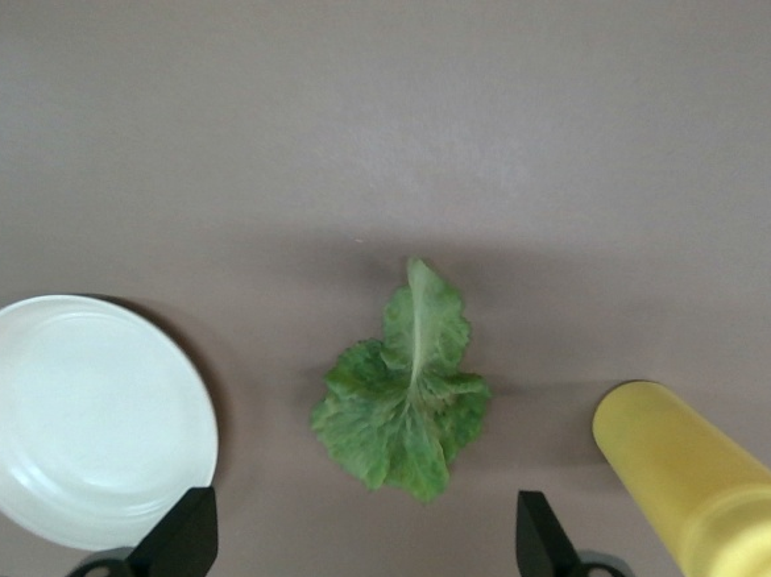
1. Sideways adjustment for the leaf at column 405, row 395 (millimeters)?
13 mm to the right
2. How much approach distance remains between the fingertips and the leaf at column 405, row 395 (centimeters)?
19.1 cm
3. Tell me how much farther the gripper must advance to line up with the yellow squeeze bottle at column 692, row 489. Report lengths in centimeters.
7.4 cm
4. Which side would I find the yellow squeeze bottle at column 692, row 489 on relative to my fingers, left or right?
right
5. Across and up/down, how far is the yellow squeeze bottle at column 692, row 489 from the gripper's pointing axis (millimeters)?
149 mm to the right, 31 mm down
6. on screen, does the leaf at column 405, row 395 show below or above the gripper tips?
above
